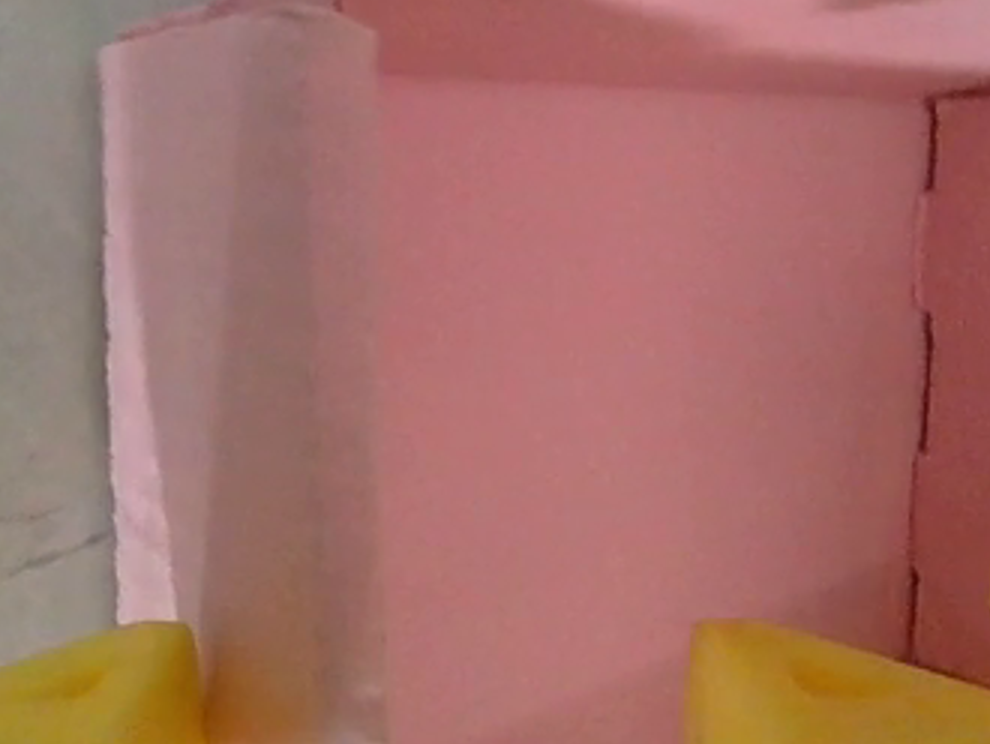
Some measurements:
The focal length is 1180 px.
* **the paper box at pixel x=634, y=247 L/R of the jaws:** right
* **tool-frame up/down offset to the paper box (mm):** 2 up
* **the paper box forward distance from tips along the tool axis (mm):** 73
